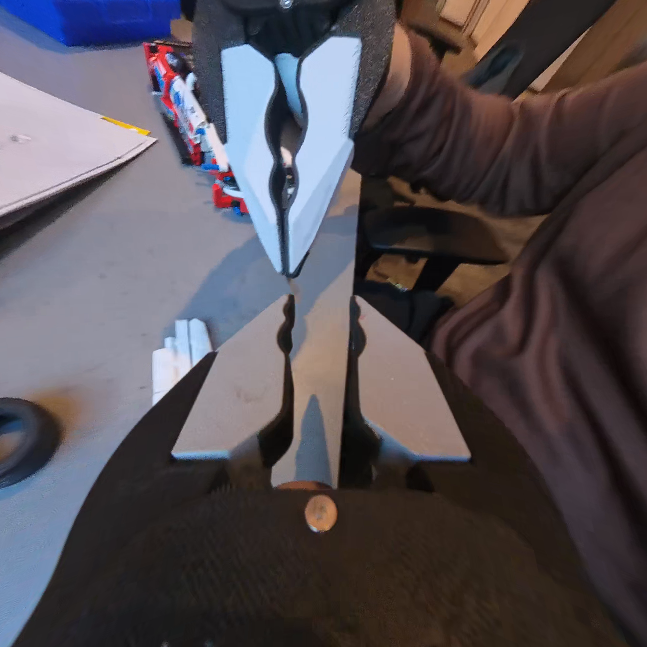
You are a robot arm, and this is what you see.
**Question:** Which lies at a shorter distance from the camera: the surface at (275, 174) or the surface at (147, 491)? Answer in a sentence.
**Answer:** It looks like the surface at (147, 491) is nearer.

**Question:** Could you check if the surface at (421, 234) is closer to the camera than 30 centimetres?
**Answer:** no

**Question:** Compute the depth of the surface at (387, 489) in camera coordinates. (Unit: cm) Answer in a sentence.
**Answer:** The surface at (387, 489) sits about 5.7 centimetres away.

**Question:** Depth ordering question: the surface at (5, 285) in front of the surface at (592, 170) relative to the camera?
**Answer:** yes

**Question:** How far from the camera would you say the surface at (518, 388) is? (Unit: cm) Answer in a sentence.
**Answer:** The surface at (518, 388) sits about 23.8 centimetres away.

